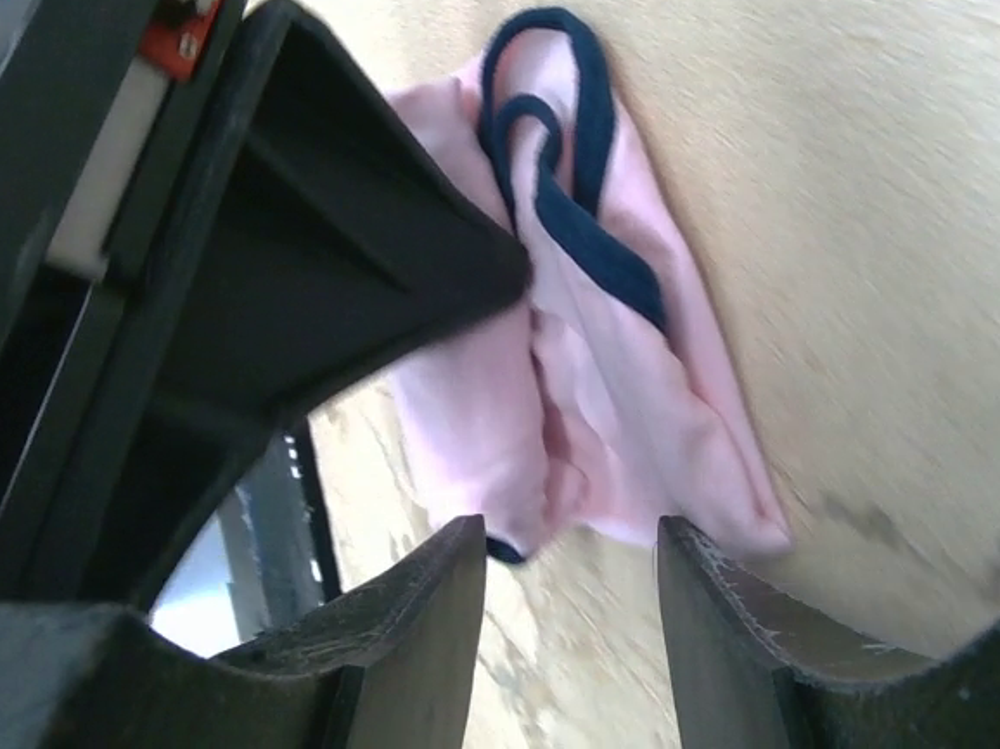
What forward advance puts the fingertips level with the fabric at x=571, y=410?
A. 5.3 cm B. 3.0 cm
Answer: B.
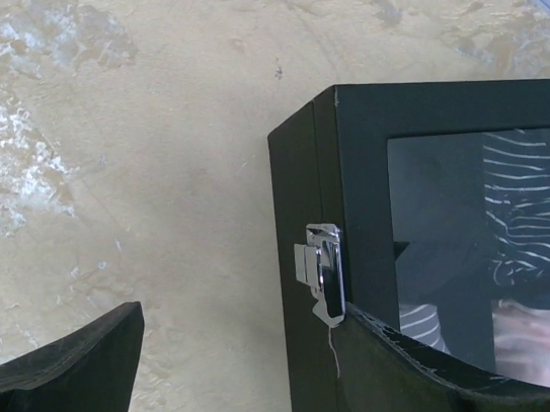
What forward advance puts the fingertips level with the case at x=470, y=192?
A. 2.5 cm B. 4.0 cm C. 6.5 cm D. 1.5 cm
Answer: C.
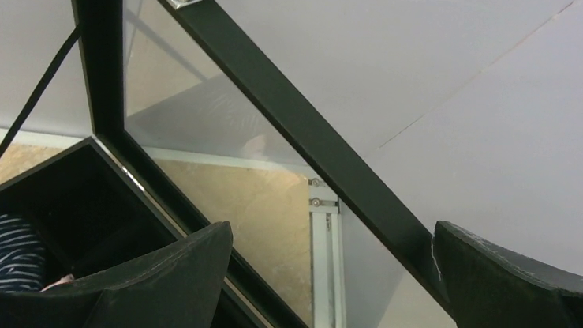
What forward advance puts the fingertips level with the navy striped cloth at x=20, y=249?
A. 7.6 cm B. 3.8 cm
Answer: A.
